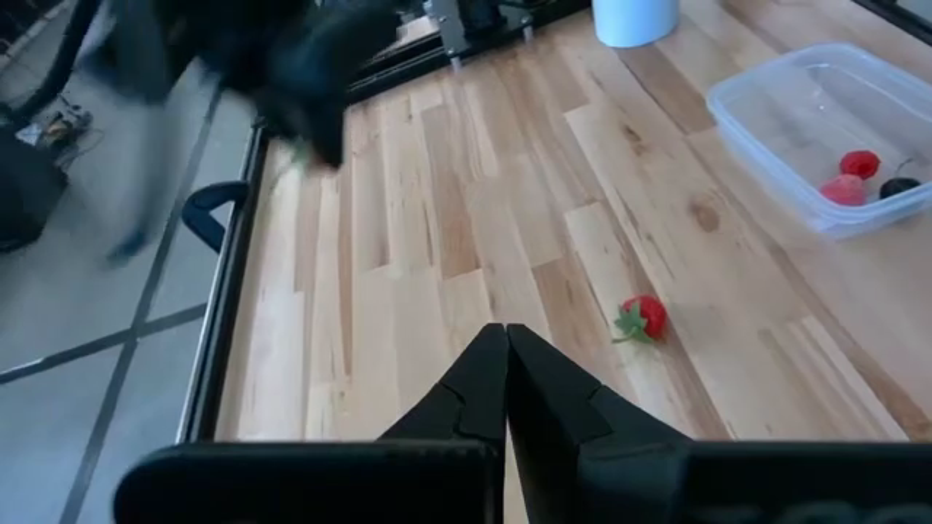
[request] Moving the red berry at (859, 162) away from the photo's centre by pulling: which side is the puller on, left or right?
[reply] Right
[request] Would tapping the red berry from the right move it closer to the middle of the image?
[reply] Yes
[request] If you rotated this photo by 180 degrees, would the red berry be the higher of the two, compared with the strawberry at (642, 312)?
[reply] No
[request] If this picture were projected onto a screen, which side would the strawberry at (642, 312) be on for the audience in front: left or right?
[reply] Right
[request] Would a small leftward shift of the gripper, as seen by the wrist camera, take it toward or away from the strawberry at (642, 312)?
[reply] Away from
